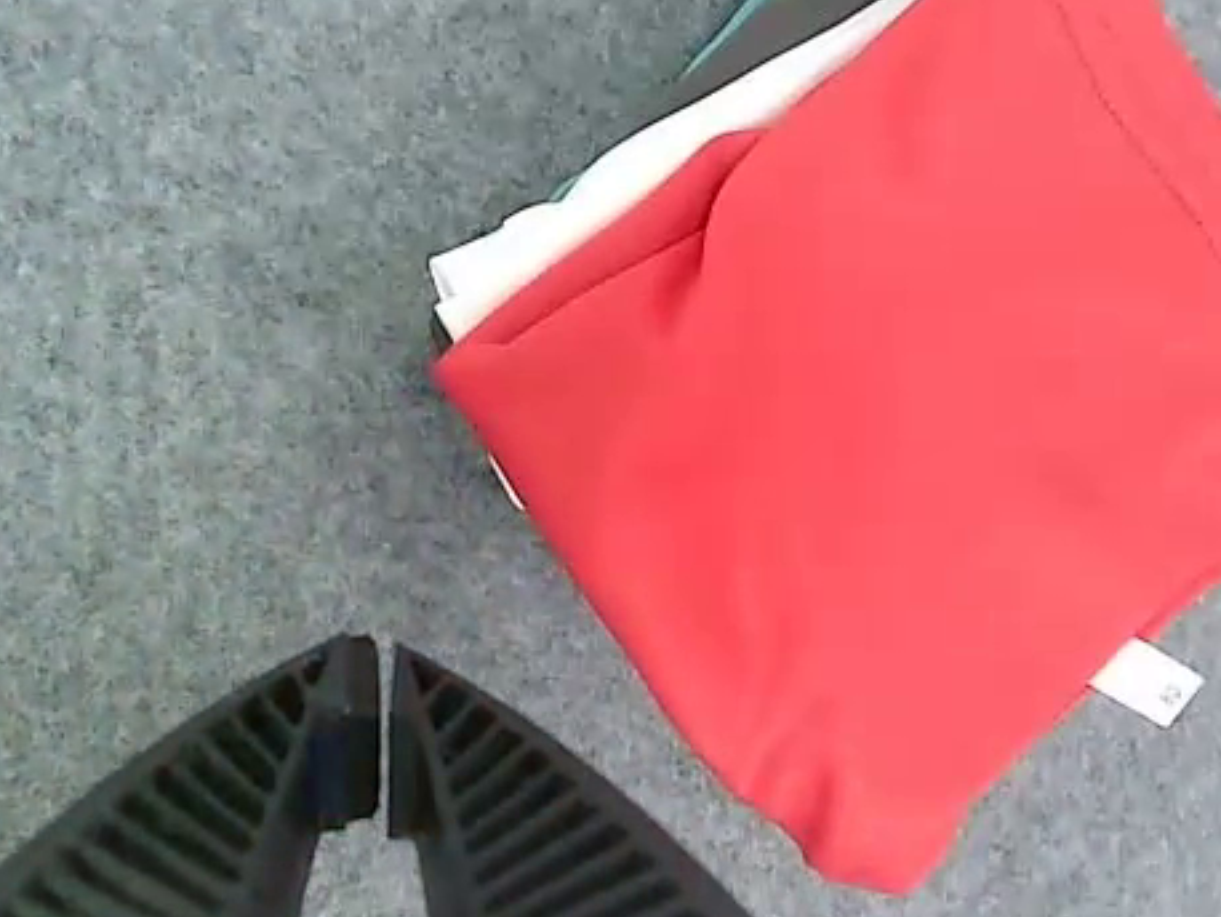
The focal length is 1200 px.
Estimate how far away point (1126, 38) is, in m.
0.249
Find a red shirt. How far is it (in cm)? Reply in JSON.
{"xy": [915, 369], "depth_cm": 24.4}
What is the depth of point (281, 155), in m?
0.272
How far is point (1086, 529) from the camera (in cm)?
24.9
